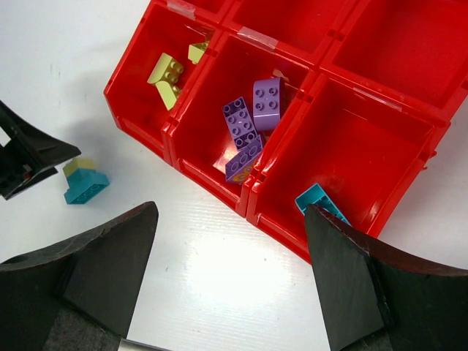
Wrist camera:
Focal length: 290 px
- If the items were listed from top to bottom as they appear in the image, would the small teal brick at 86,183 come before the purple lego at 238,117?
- no
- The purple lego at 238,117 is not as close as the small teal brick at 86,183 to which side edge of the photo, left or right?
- left
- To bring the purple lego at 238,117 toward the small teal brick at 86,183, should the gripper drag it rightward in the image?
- no
